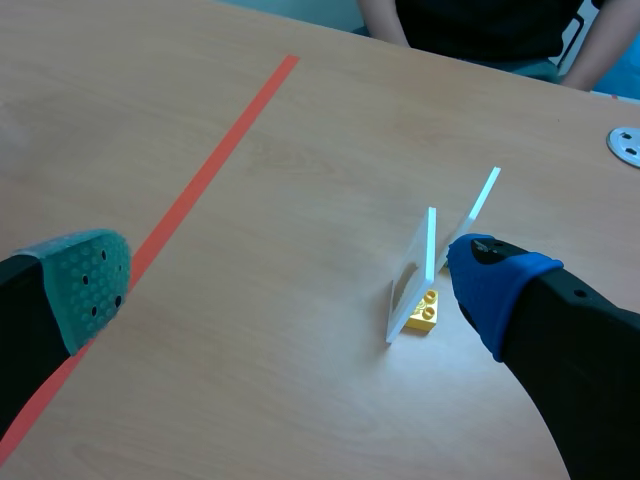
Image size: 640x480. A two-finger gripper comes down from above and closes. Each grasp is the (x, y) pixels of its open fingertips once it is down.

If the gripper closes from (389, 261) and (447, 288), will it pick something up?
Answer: Yes

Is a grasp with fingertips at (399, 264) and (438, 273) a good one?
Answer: Yes

